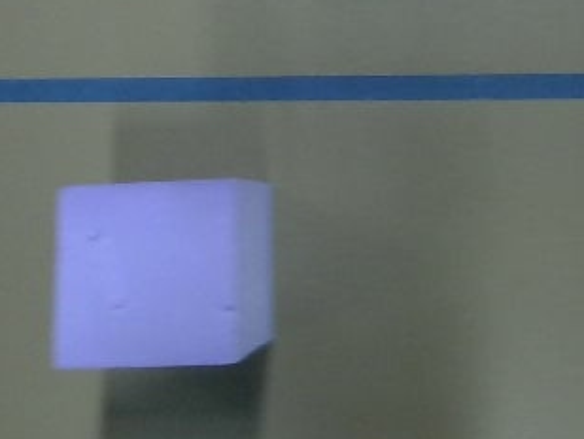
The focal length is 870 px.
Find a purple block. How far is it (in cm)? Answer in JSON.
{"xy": [161, 263], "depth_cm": 30.6}
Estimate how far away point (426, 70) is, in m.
0.368
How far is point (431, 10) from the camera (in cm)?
37.0
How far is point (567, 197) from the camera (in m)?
0.358
